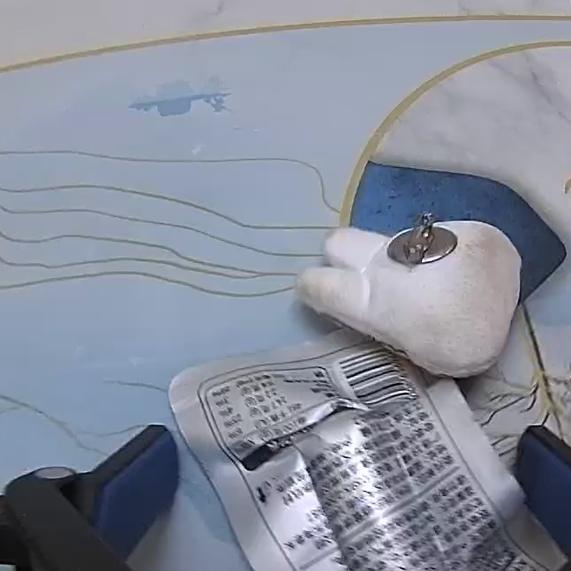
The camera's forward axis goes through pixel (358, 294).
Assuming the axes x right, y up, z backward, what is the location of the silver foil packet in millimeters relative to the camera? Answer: [2, -47, -145]
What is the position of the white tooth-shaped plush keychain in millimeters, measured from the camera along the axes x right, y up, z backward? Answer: [19, -5, -157]
